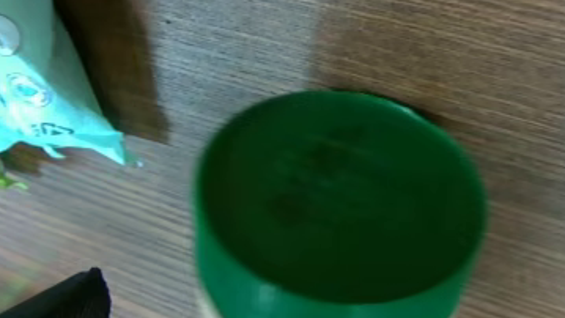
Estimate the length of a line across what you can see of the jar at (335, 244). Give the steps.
Real size ≈ 5.7 cm
Edges: (195, 244), (479, 244)
Apparent size = 479 - 195 = 284 px
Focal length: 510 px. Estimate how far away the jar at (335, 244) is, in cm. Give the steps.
Distance from the camera = focal length * real size / apparent size = 510 * 5.7 / 284 = 10.2 cm
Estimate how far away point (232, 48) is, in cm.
14.8
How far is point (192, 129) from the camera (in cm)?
17.2
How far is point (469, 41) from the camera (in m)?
0.124
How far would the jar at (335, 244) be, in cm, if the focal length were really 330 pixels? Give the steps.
Distance from the camera = focal length * real size / apparent size = 330 * 5.7 / 284 = 6.6 cm
